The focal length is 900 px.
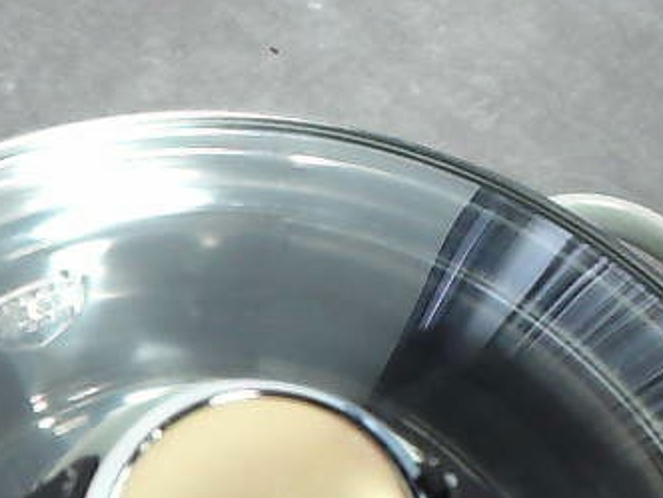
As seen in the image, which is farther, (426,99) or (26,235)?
(426,99)

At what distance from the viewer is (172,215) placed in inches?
7.82

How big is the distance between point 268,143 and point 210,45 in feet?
0.823

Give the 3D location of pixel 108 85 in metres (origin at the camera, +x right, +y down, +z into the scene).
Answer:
(-0.102, -0.075, 0.414)

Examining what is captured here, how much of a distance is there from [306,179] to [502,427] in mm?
69

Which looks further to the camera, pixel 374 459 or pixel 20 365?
pixel 20 365

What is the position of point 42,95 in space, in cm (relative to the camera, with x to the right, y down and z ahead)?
(-13.0, -7.0, 40.5)

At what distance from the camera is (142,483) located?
0.105 metres

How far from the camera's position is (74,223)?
19.4cm

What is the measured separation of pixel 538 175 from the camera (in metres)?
0.417

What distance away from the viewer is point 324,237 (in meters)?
0.202

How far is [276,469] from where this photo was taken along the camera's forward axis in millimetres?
107

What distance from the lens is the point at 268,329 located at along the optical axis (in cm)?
20.5

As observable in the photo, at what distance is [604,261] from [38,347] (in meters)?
0.121

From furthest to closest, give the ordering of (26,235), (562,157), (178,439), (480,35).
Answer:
1. (480,35)
2. (562,157)
3. (26,235)
4. (178,439)

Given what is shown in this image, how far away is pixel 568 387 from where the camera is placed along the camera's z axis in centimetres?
19.1

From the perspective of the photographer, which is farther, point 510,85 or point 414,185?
point 510,85

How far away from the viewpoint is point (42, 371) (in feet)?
0.645

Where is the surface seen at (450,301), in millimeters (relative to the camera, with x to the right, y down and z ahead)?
(26, 11, 200)

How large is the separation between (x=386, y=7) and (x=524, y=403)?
1.029 feet

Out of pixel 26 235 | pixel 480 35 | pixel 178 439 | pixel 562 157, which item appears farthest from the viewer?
pixel 480 35

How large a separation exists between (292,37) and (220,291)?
26.8 cm
